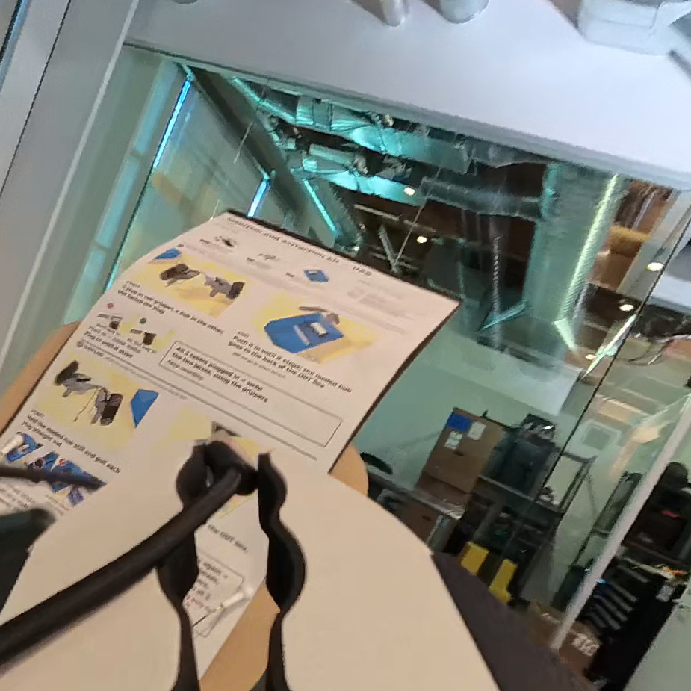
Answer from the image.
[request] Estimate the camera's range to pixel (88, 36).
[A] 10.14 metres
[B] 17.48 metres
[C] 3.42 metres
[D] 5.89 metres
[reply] [C] 3.42 metres
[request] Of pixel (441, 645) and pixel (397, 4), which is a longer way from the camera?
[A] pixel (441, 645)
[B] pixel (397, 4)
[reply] [B] pixel (397, 4)
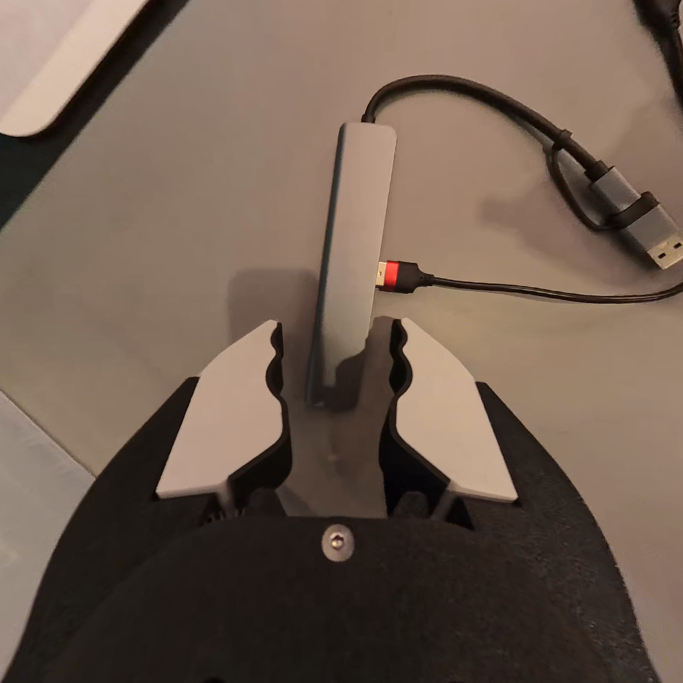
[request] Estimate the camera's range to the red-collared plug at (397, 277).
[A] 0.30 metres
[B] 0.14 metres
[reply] [B] 0.14 metres
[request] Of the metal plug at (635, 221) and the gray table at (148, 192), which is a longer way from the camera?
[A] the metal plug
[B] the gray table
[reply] [B] the gray table
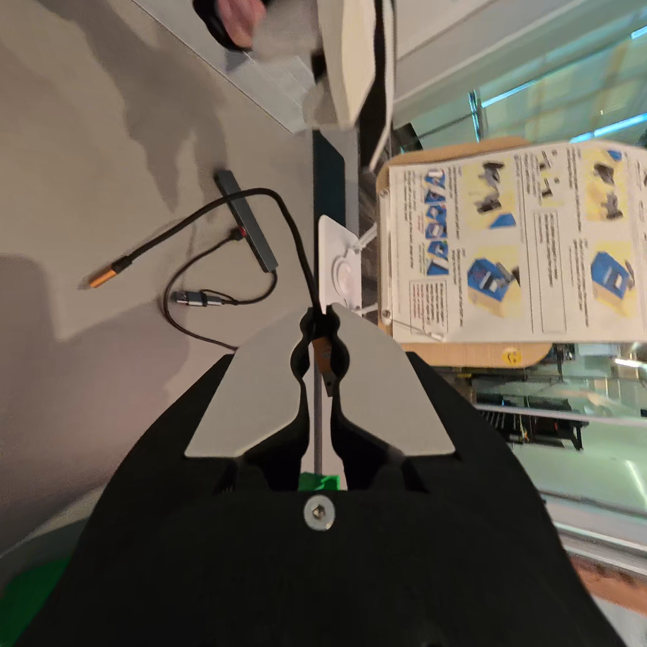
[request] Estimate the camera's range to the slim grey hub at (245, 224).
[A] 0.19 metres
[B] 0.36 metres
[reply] [B] 0.36 metres
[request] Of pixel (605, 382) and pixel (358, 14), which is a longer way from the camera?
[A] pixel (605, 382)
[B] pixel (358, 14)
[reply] [A] pixel (605, 382)
